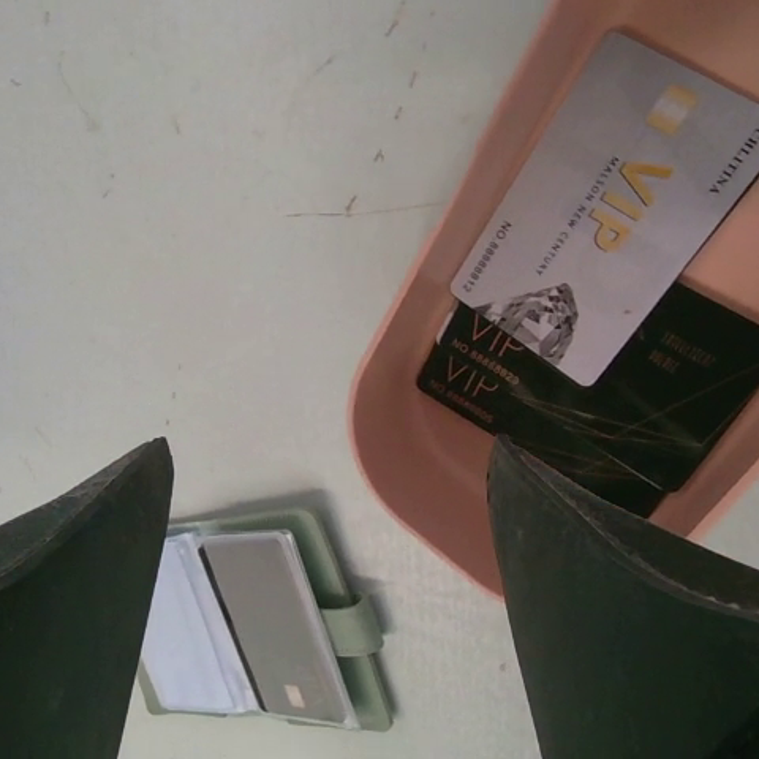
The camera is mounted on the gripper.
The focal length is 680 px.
Query: Would a sideways shift to the camera's left take the gripper away from or toward the thin pale card at (x=657, y=143)?
Result: away from
Query: Is 'go right' good advice for getting the gripper to the thin pale card at (x=657, y=143), judging by the camera view?
Result: yes
